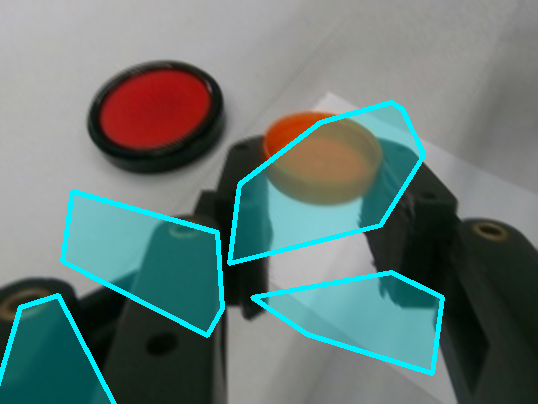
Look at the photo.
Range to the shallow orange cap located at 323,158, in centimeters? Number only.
8.5
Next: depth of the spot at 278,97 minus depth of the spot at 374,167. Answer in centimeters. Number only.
13.6
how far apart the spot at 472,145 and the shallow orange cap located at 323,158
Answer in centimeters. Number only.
14.2
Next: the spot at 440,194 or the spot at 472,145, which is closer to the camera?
spot at 440,194
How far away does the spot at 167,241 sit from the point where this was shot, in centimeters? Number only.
7.1
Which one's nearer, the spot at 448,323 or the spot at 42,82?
spot at 448,323
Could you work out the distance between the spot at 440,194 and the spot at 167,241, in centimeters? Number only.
5.3
